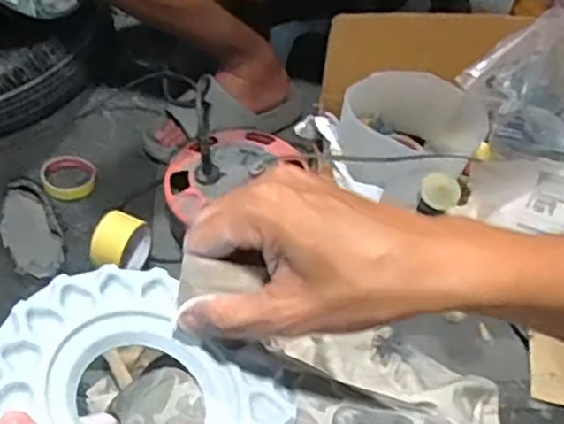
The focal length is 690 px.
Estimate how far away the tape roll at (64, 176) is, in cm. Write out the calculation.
Edges: (39, 176), (97, 176)
Physical span ~ 9.1 cm
Span in the image = 97 - 39 = 58 px
Distance = focal length * physical span / span in the image = 690 * 9.1 / 58 = 108.3 cm
